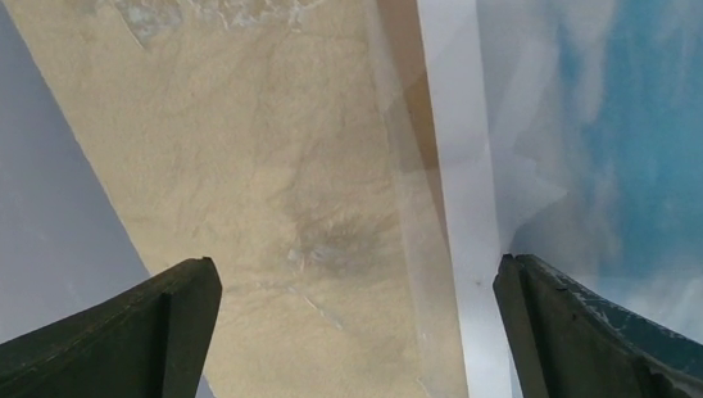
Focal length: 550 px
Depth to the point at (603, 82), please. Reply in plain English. The image puts the point at (603, 82) at a depth of 0.125 metres.
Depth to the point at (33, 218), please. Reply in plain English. The image puts the point at (33, 218) at a depth of 0.235 metres.
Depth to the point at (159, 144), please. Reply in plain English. The image puts the point at (159, 144) at a depth of 0.197 metres.
